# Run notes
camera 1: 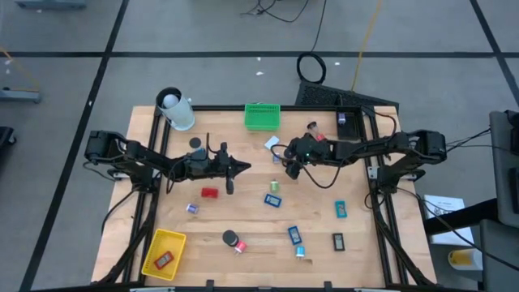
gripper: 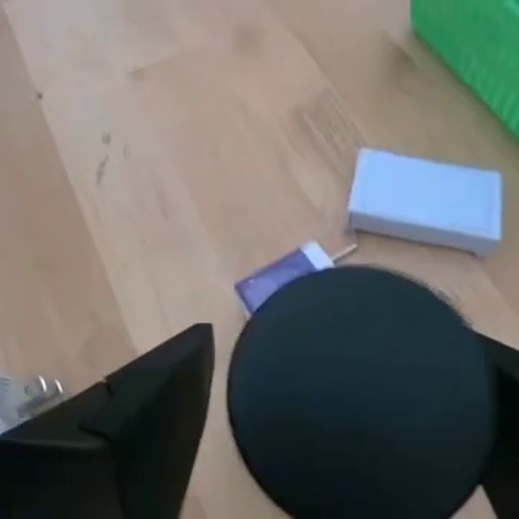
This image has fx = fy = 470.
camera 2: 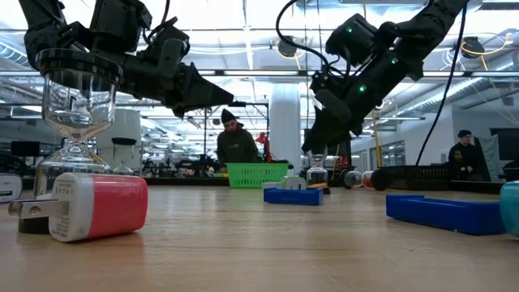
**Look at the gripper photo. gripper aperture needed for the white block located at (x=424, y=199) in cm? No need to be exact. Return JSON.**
{"answer_cm": 4}

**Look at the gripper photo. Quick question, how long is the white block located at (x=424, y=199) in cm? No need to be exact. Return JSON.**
{"answer_cm": 6}

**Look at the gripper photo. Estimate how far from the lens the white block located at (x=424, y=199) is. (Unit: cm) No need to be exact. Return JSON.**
{"answer_cm": 19}

